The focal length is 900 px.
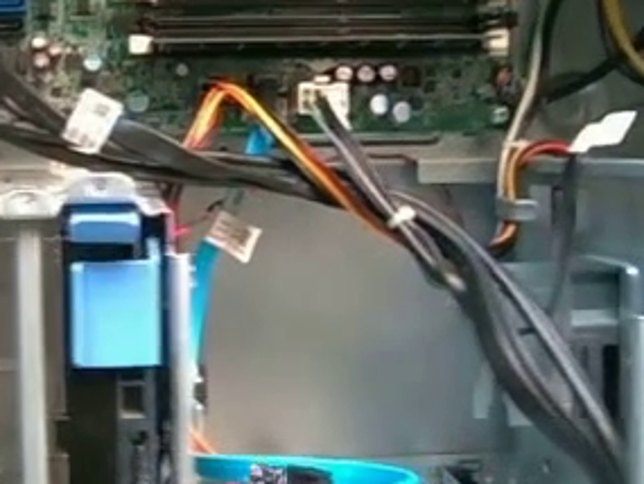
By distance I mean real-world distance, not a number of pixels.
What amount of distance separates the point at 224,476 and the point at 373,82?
0.18 metres

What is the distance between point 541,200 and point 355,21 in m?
0.10

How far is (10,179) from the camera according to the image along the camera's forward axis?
35.0 cm

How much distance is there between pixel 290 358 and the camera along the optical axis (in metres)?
0.39

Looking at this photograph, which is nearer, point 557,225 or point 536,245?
point 557,225

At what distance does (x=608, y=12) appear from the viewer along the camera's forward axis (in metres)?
0.36

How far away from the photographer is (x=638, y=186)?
0.30 metres

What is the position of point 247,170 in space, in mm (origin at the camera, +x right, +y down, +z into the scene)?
(-26, -24, 303)

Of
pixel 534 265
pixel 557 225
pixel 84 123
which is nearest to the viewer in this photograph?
pixel 84 123

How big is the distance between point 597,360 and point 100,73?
0.24m

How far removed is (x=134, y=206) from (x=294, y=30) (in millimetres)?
156

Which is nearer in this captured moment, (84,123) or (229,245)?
(84,123)

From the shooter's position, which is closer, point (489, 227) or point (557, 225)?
point (557, 225)

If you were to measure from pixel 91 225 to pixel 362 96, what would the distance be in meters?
0.18

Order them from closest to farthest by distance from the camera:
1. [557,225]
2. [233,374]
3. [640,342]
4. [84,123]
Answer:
1. [640,342]
2. [84,123]
3. [557,225]
4. [233,374]

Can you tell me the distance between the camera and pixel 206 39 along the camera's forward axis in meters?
0.33

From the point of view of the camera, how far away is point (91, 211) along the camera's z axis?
0.21m

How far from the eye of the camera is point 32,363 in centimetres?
21.6

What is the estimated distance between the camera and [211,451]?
389 mm

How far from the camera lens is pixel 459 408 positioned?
41.2 cm

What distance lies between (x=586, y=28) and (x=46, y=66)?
0.745 feet

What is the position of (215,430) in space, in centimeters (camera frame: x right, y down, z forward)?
(-4.6, 8.1, 39.0)

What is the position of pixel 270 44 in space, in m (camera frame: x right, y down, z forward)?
(-0.020, -0.077, 0.347)
